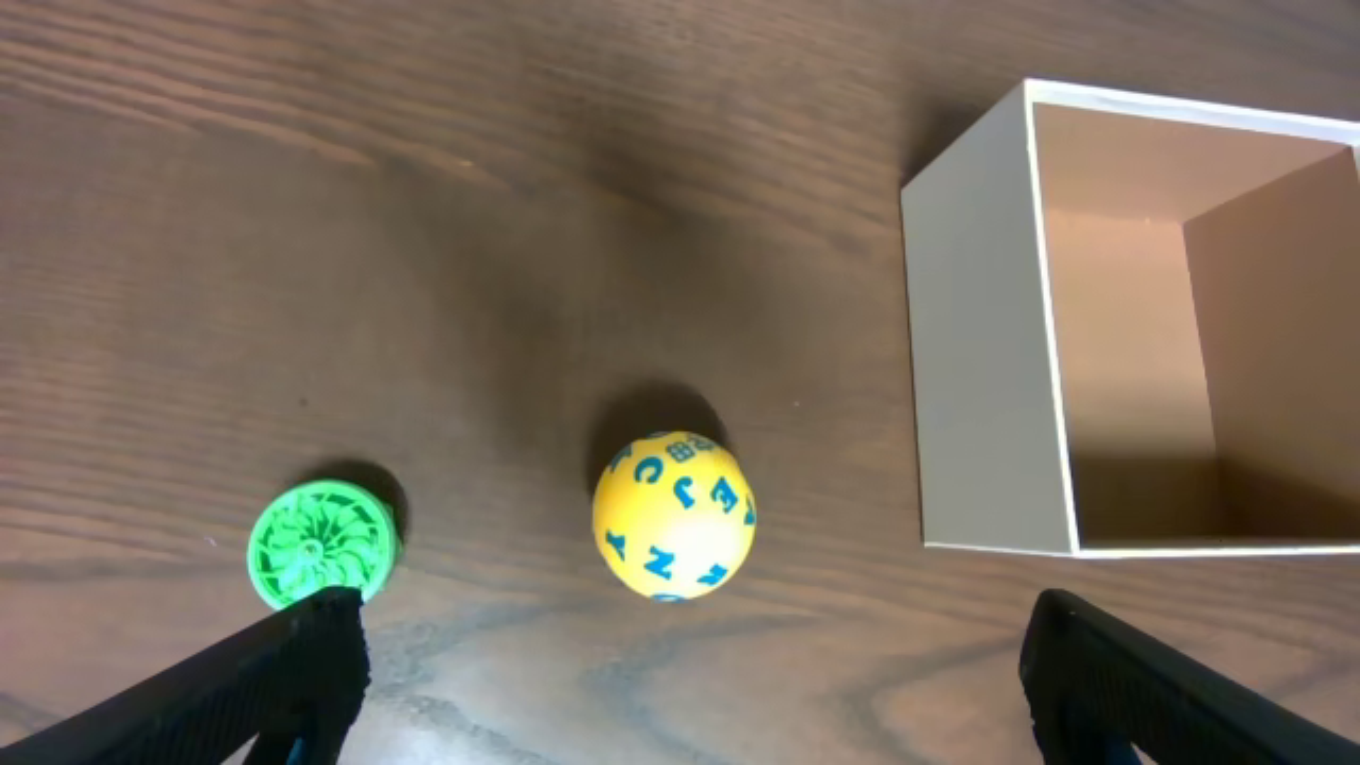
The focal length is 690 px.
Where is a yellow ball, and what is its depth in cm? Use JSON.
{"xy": [672, 491], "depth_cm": 25.3}
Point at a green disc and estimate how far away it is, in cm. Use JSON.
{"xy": [324, 538], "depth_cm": 25.9}
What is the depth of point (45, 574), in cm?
26.2
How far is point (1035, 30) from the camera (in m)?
0.408
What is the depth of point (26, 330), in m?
0.276
